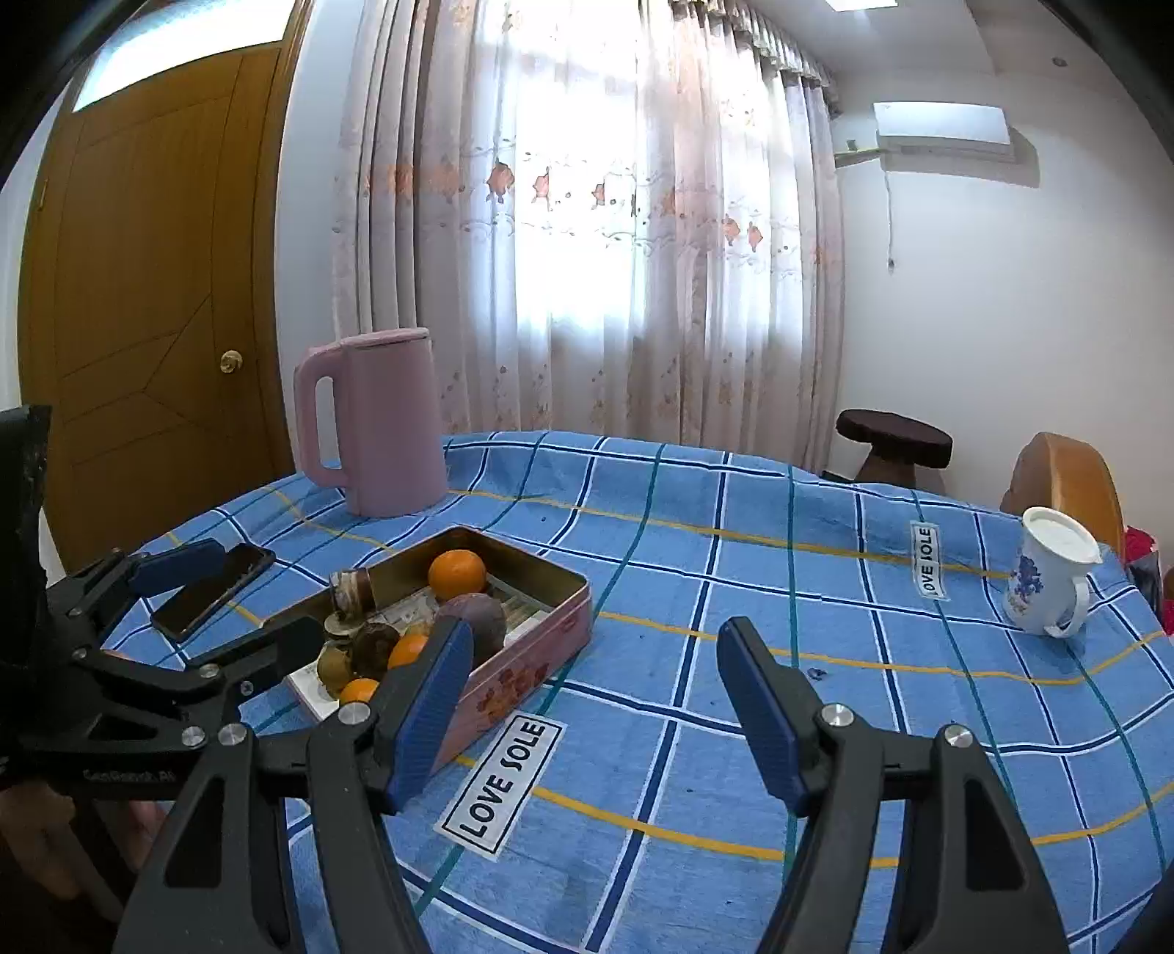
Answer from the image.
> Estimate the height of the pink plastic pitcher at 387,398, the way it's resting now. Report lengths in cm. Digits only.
19.6
